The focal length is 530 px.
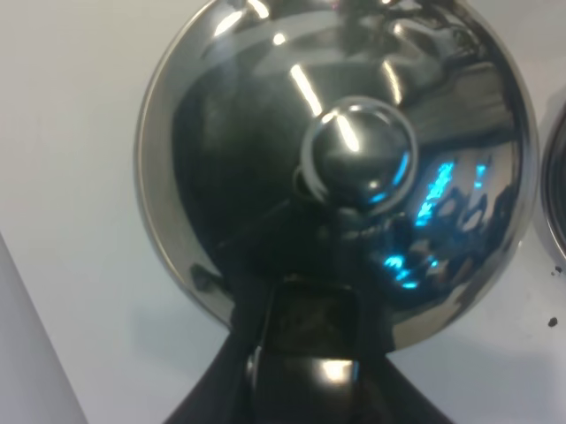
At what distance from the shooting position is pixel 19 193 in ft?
1.078

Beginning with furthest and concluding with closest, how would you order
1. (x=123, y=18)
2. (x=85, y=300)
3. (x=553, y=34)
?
1. (x=85, y=300)
2. (x=123, y=18)
3. (x=553, y=34)

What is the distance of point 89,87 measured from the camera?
11.30 inches

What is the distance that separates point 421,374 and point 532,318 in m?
0.052

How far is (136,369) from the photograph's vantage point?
0.309 m

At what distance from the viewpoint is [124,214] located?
29.2cm

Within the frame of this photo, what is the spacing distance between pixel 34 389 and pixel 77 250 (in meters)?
0.102

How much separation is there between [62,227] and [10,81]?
3.55 inches

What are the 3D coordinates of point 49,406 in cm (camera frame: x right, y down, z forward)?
(-15.1, 12.1, 34.3)

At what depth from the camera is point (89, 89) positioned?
0.287 metres

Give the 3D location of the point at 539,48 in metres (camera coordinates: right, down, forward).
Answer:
(0.086, -0.057, 0.185)

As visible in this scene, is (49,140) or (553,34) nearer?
(553,34)

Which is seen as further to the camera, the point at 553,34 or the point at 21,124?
the point at 21,124

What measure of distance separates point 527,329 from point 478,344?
0.020m

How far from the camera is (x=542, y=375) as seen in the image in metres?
0.203

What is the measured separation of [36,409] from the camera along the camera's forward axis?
1.123 feet

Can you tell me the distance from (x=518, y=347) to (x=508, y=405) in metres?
0.025

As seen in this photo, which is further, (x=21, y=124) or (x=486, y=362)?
(x=21, y=124)

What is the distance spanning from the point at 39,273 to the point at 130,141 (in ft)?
0.375

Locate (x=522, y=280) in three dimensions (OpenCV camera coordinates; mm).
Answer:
(87, 24, 201)

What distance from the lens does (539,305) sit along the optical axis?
0.199 metres

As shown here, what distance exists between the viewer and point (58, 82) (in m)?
0.297

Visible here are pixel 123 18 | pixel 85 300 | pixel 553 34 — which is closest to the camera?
pixel 553 34
